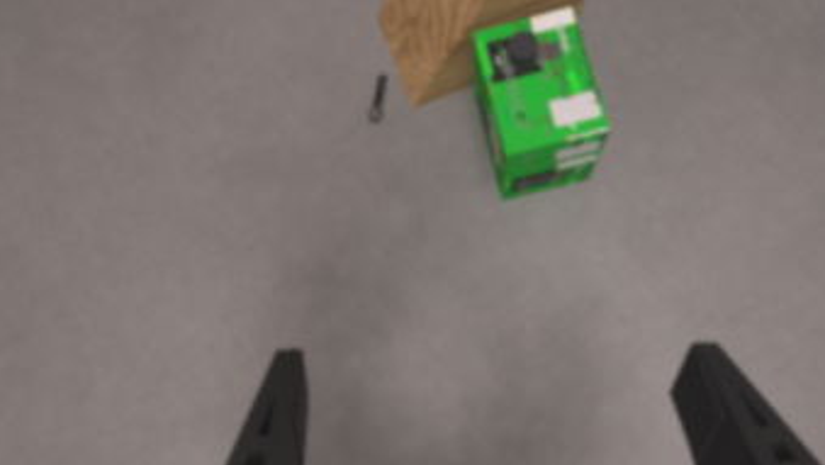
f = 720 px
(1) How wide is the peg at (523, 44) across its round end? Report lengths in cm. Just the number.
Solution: 1.4
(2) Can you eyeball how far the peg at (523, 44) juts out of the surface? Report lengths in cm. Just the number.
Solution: 1.1
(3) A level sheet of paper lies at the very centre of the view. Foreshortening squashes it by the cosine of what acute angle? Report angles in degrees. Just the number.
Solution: 15
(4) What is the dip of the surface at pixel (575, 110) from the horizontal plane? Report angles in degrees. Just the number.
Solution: 0
